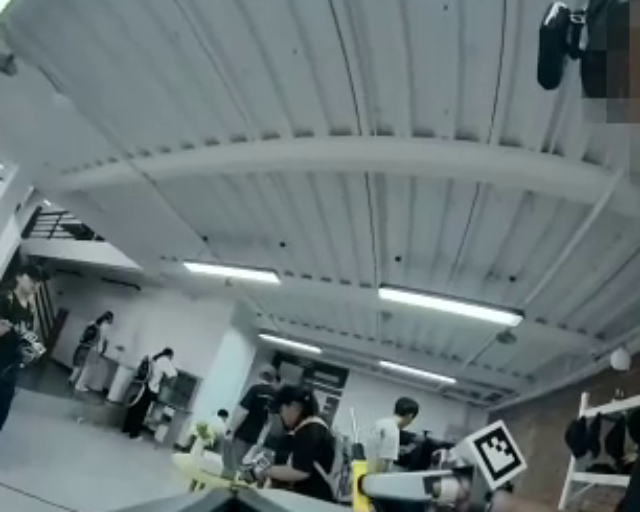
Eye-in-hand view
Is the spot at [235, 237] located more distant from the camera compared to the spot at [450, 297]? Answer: Yes
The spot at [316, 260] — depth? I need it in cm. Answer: 340 cm
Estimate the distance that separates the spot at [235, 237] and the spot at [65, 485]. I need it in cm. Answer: 289 cm
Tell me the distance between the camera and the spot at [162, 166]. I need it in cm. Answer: 231 cm
